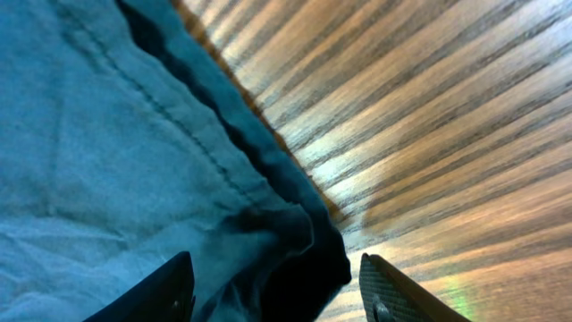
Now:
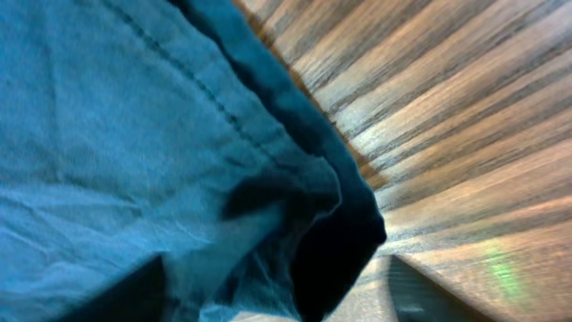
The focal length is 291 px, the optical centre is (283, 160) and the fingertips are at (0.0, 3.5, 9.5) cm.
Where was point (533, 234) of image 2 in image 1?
[476, 273]
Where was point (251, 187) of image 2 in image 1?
[235, 227]
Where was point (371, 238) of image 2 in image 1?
[337, 278]
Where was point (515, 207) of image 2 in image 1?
[460, 250]
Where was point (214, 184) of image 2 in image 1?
[201, 223]
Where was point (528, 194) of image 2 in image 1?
[469, 240]
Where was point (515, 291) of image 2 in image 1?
out of view
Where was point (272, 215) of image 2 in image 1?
[251, 251]
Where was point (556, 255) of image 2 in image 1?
[497, 291]
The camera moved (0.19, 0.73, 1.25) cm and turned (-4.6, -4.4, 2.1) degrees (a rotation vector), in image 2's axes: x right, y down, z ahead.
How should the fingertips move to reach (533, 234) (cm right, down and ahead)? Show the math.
In image 1: (476, 273)
Lens distortion: small
With the camera's turn undone = (476, 273) rotated by (4.6, 4.4, -2.1) degrees = (508, 245)
Parallax in x = 508 − 533 = -25 px
Pixels from centre = 508 − 283 = 225 px
Depth = (focal length × move right − pixels from centre × move ahead) ÷ parallax = (291 × 0.19 − 225 × 1.25) ÷ (-25) = (55.29 − 281.25) ÷ (-25) = -225.96 ÷ (-25) = 9.0 cm
Right of the camera ≈ 7.9 cm
Down from the camera ≈ 2.4 cm
Offset = (right, down, depth) − fingertips = (7.9, 2.4, 9.0) − (0.0, 3.5, 9.5) = (7.9, -1.1, -0.5) cm
Is that point where the fingertips would close? no
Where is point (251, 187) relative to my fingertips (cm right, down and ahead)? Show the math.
In image 1: (235, 227)
Lens distortion: small
With the camera's turn undone = (235, 227) rotated by (4.6, 4.4, -2.1) degrees = (260, 204)
Parallax in y = 204 − 187 = 17 px
Pixels from centre = 204 − 160 = 44 px
Depth = (focal length × move down − pixels from centre × move ahead) ÷ parallax = (291 × 0.73 − 44 × 1.25) ÷ 17 = (212.43 − 55) ÷ 17 = 157.43 ÷ 17 = 9.3 cm
Right of the camera = (x − centre x) × depth ÷ focal length = (251 − 283) × 9.3 ÷ 291 = -1.0 cm
Down from the camera = (y − centre y) × depth ÷ focal length = (187 − 160) × 9.3 ÷ 291 = 0.9 cm
Offset = (right, down, depth) − fingertips = (-1.0, 0.9, 9.3) − (0.0, 3.5, 9.5) = (-1.0, -2.6, -0.2) cm
Is that point where the fingertips would close? no
